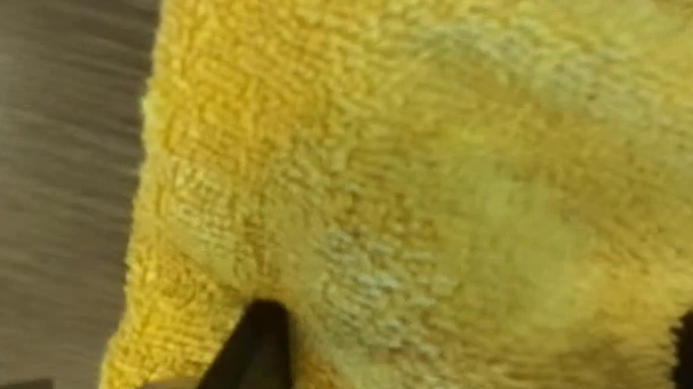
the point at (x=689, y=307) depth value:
13 centimetres
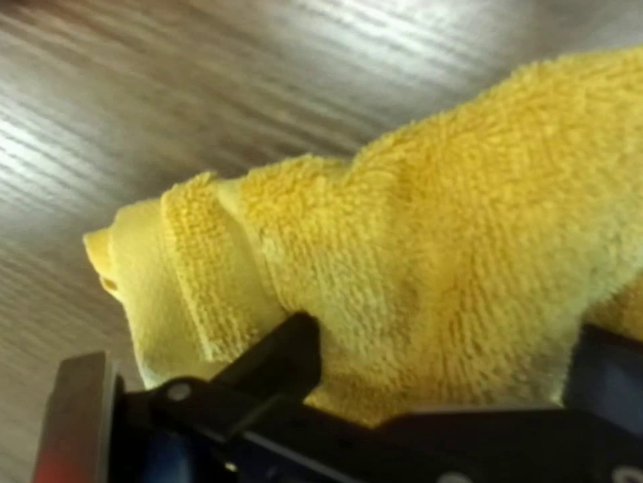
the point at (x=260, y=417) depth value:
9 centimetres
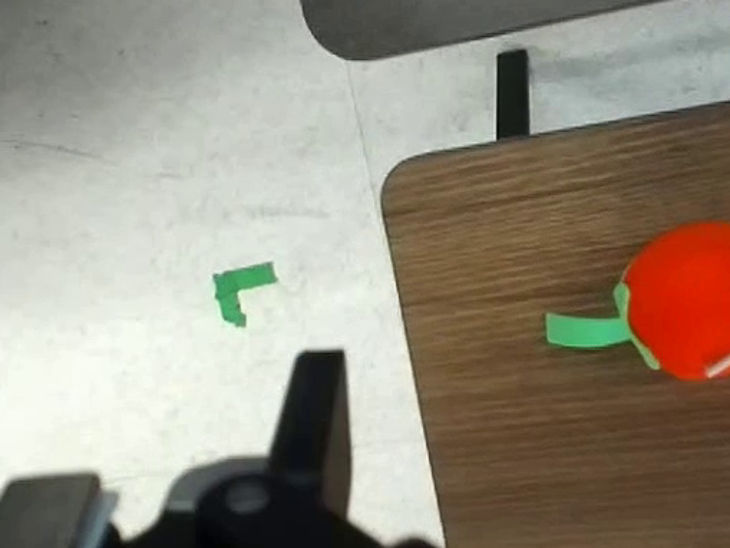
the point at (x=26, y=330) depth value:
123 centimetres
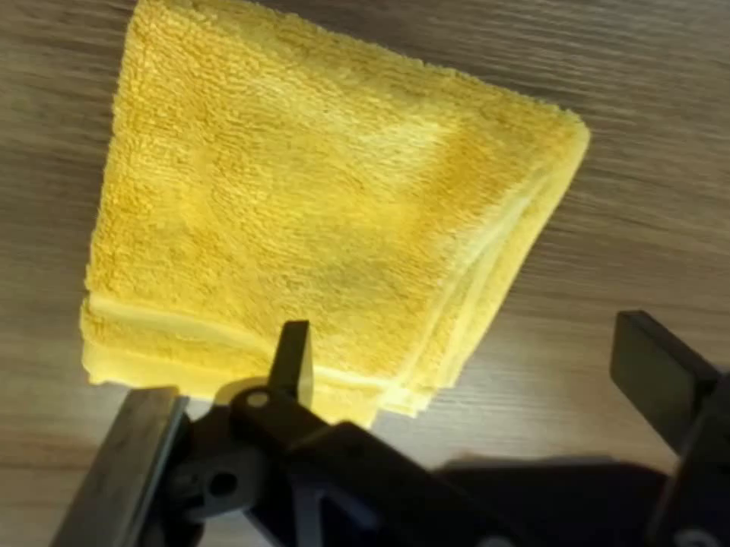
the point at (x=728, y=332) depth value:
29 centimetres
